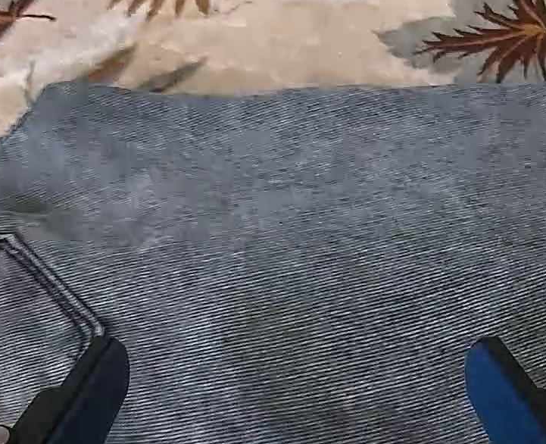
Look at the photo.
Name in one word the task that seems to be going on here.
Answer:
Folding
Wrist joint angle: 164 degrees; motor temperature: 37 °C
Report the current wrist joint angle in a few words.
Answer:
164 degrees
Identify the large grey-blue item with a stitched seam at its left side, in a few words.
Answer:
A denim garment
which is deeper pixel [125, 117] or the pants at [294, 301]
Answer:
Probably pixel [125, 117].
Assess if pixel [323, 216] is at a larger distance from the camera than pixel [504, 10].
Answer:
No.
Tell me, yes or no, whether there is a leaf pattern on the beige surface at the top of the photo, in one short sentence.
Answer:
Yes, the beige surface has a leaf pattern on it.
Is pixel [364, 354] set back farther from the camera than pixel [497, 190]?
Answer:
No.
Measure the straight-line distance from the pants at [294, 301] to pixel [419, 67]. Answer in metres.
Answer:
0.148 m
